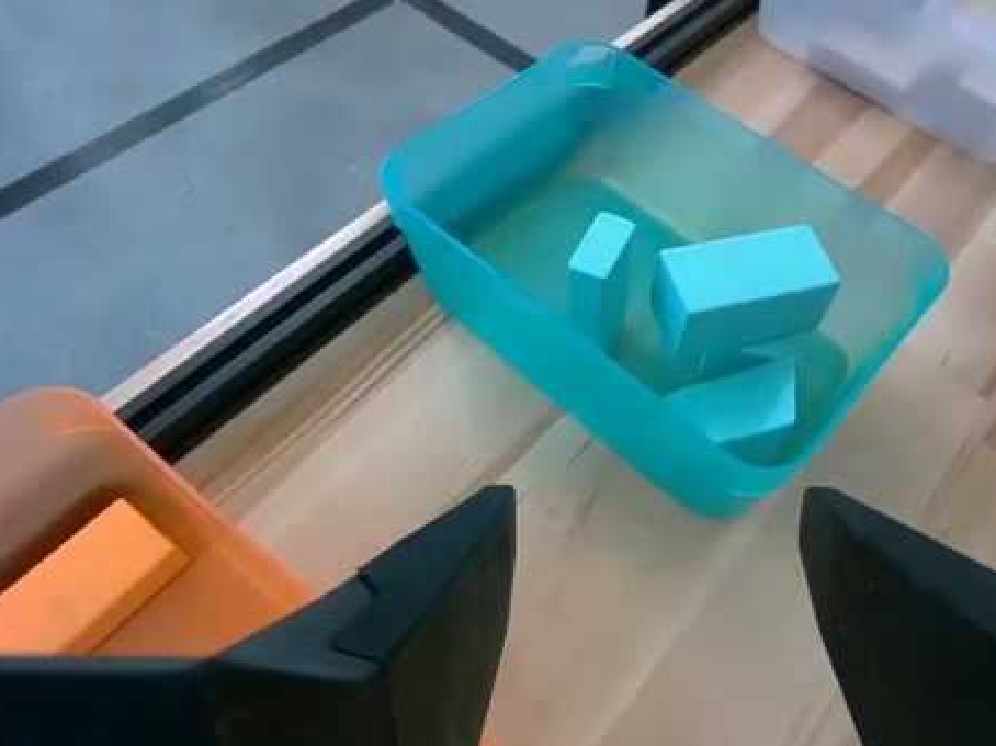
(1) Is pulling the orange block seen at (53,615) to the right in the photo a way to move it away from the small teal block seen at (744,286)?
Solution: no
(2) A graduated filter darkens the photo progressively toward its bottom edge. Which of the small teal block seen at (744,286) or the orange block seen at (53,615) gets darkened more?
Solution: the orange block
(3) Sweeping the gripper from the image's right edge toward its left edge, which object does it meet first, the orange block seen at (53,615) or the small teal block seen at (744,286)?
Solution: the small teal block
(4) Once the picture is rotated 180 degrees, which would have the smaller top-origin y pixel value, the orange block seen at (53,615) or the small teal block seen at (744,286)?
Solution: the orange block
